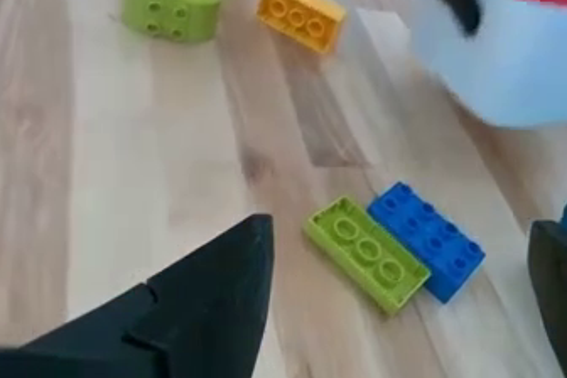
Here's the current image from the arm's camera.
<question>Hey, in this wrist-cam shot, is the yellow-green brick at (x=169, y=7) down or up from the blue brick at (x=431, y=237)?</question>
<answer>Up</answer>
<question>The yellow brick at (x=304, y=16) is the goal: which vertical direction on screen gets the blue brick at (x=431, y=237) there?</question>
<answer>Up</answer>
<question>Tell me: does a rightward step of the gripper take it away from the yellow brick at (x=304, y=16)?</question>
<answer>Yes</answer>
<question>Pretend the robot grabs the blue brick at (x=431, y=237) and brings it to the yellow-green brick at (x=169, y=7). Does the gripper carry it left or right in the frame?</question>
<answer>Left</answer>
